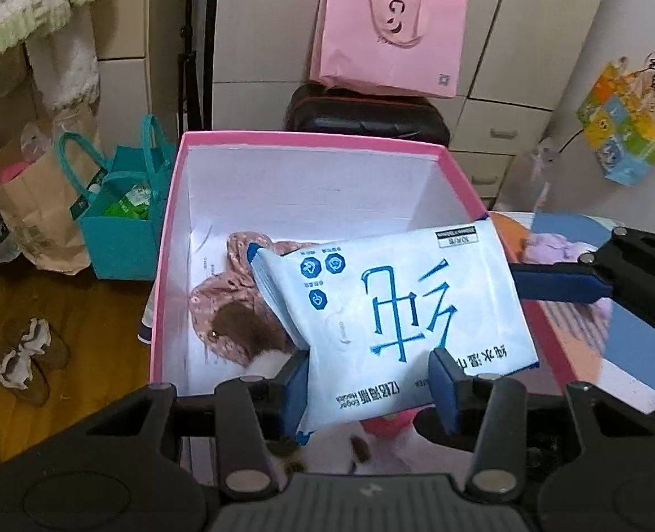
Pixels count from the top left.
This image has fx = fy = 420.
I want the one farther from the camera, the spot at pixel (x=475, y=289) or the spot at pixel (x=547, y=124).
spot at pixel (x=547, y=124)
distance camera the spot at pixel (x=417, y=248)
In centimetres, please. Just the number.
17.1
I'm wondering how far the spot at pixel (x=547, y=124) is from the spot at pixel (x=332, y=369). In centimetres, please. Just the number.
137.5
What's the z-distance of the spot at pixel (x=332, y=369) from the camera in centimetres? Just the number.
15.1
